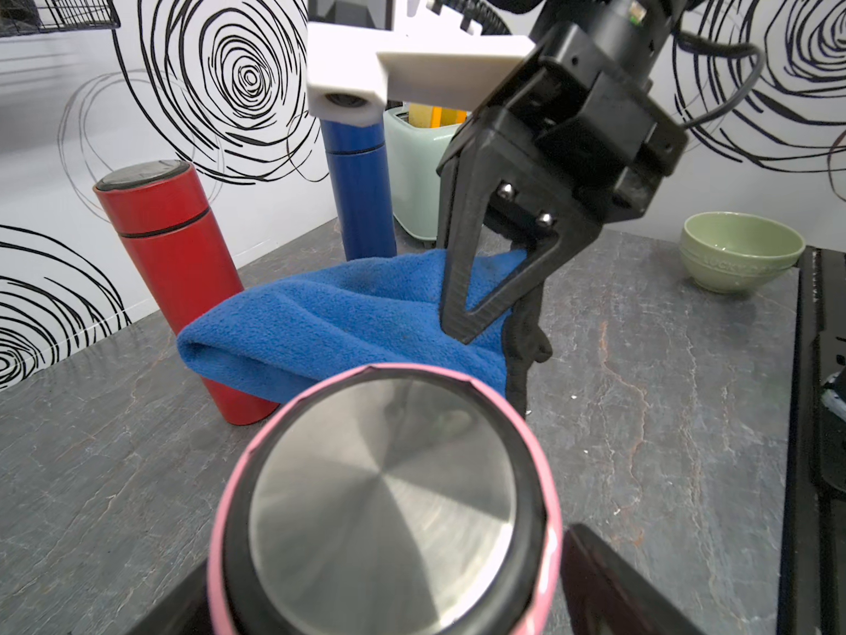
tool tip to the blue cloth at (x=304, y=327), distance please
0.092 m.
